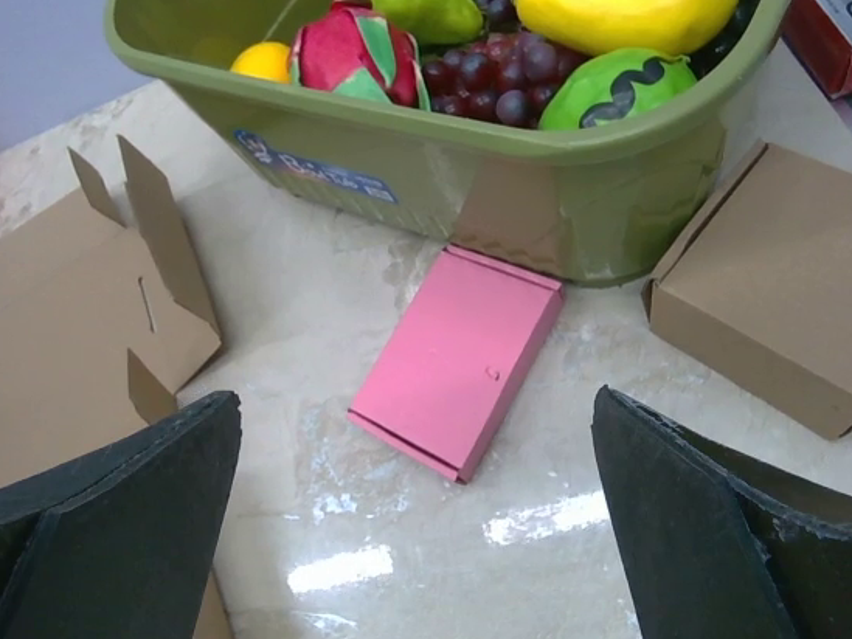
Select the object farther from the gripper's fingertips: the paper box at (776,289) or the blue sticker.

the blue sticker

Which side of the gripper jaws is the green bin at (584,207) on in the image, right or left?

right

